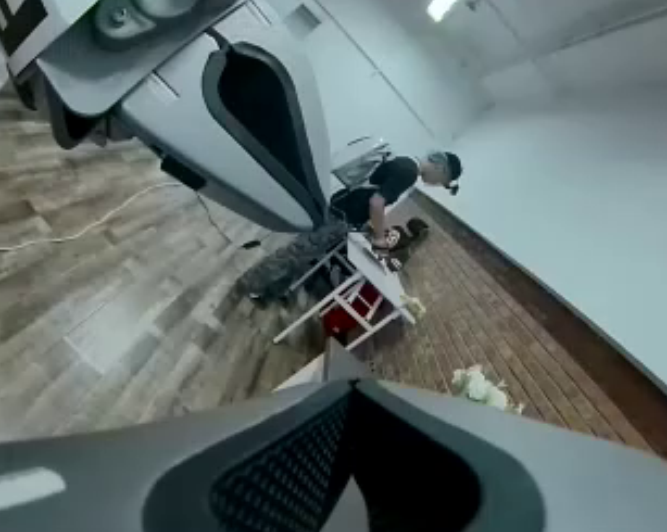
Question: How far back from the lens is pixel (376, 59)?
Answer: The depth is 12 ft.

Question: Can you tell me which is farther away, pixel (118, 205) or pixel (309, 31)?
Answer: Pixel (309, 31) sits farther back.

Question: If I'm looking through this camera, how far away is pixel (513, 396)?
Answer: Depth: 4 ft.

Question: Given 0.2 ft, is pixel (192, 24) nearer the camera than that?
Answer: No.

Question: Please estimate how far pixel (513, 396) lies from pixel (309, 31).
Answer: Looks like 15 ft.

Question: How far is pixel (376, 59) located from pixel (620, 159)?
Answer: The distance is about 11 ft.

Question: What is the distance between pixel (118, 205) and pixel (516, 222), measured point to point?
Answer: Just about 8 ft.

